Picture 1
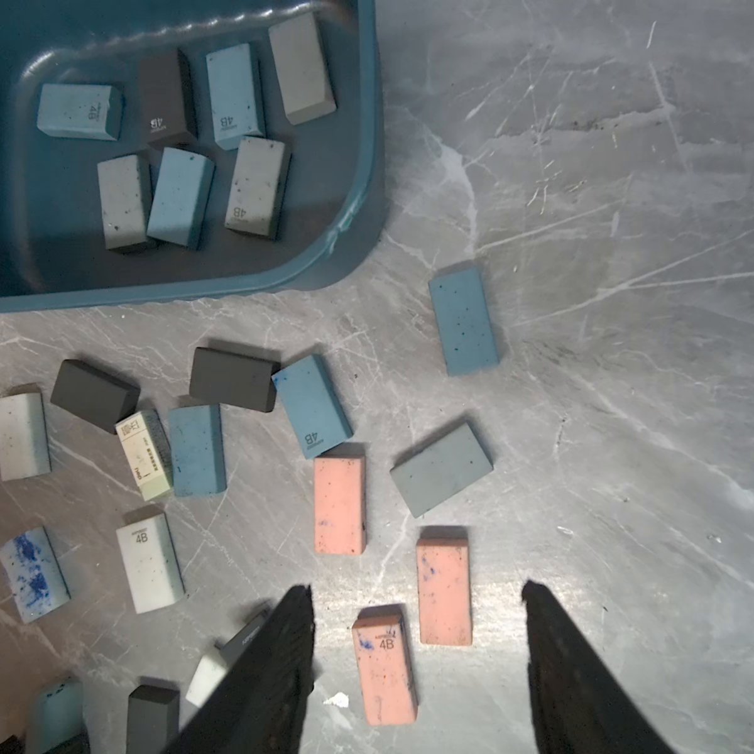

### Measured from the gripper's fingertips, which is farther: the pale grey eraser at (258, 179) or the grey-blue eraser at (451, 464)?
pale grey eraser

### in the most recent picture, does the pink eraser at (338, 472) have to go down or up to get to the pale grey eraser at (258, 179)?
up

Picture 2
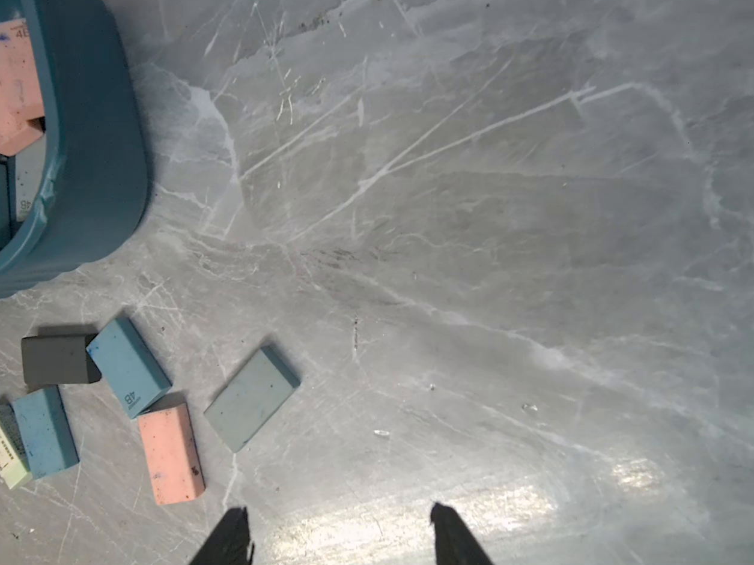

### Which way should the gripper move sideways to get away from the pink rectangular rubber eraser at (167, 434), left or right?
right

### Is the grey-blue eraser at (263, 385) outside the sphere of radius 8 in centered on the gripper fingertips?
no

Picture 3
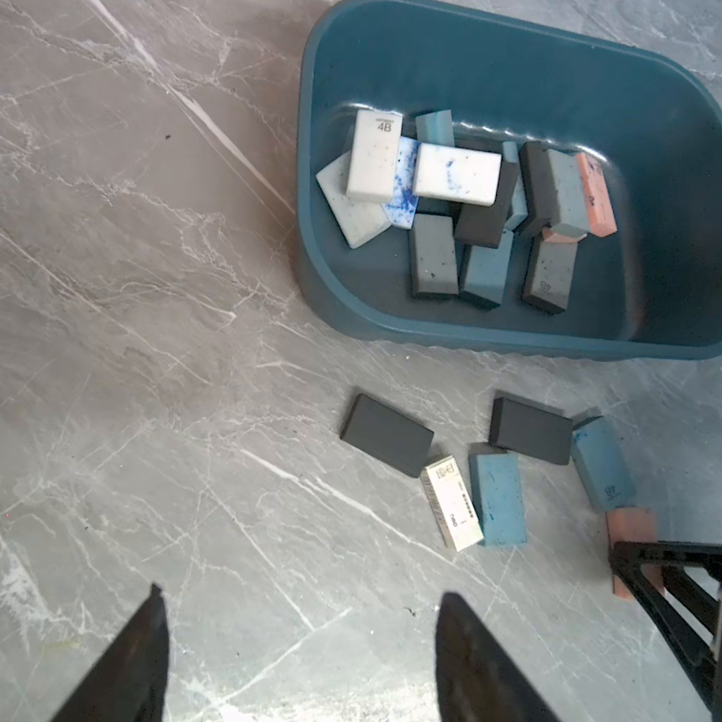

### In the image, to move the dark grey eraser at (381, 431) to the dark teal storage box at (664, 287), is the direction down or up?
up

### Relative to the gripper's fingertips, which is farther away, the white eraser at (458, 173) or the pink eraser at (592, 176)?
pink eraser

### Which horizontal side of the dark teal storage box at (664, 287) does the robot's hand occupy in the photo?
left

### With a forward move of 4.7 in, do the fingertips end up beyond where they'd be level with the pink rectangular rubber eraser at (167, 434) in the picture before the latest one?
yes

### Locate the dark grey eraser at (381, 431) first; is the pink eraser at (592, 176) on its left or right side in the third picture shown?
right

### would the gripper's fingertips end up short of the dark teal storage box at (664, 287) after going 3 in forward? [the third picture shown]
yes

